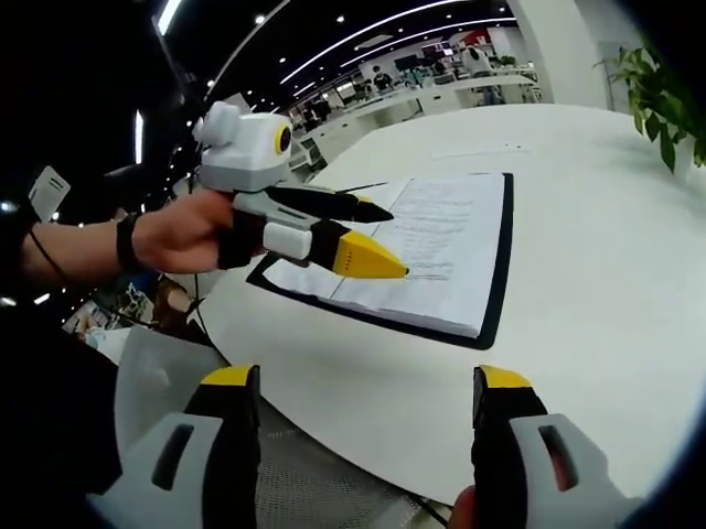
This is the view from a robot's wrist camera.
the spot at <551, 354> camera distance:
5.5 in
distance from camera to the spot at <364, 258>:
6.1 in
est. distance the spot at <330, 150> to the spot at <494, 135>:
102.6 in
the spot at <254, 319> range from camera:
14.3 in
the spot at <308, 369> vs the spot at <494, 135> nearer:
The spot at <308, 369>
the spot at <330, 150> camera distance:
105.6 in
